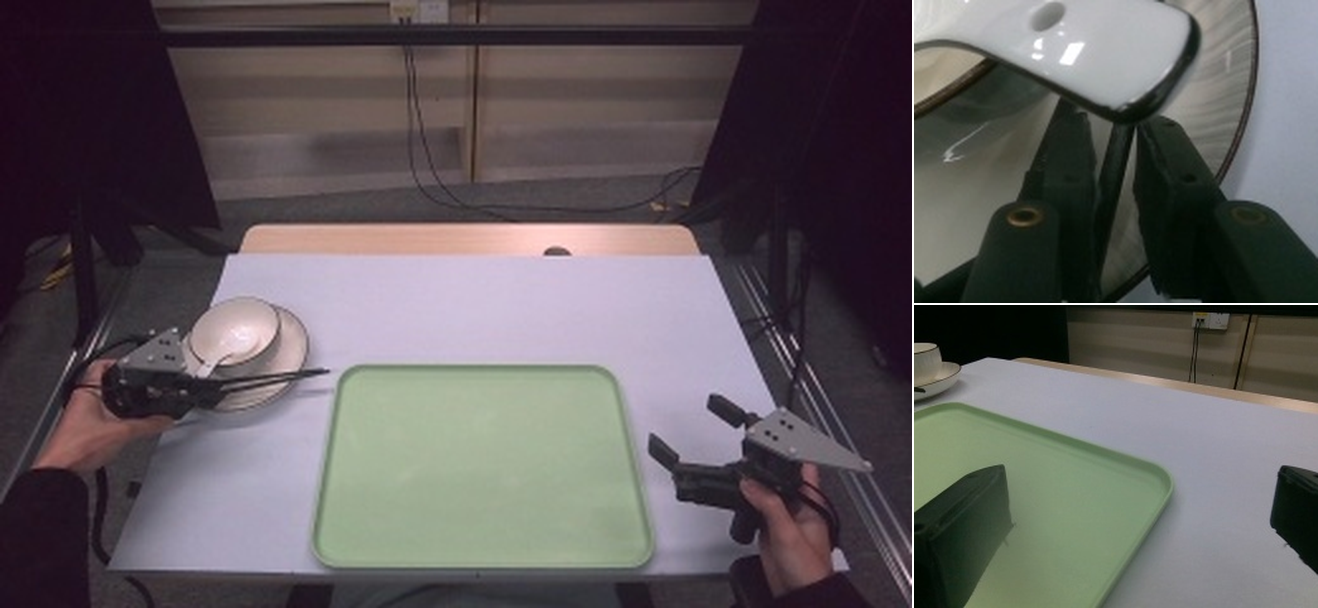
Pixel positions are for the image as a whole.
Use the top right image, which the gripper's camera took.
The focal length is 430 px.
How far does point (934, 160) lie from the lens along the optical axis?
9.0cm

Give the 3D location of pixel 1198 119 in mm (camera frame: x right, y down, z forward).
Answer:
(23, -9, 124)

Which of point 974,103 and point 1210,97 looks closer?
point 974,103

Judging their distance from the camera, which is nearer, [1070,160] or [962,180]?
[1070,160]

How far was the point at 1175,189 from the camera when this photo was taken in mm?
75

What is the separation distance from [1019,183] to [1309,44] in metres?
0.108

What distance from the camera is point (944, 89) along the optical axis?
6.9cm

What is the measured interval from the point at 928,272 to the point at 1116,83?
0.338 feet

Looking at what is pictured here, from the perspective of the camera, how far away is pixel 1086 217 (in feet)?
0.248

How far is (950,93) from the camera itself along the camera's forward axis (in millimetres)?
69

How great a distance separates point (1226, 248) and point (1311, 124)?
0.090 metres

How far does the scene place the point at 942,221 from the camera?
0.428ft

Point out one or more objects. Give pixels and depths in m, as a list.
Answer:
- white spoon [1048, 34]: 0.058 m

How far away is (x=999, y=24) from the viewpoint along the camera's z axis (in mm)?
64

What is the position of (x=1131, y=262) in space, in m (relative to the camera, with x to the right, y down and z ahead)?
(0.003, 0.022, 0.088)

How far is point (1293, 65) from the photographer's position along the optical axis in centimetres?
14.8

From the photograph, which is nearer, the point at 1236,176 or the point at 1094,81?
the point at 1094,81

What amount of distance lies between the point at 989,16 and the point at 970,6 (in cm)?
1.1
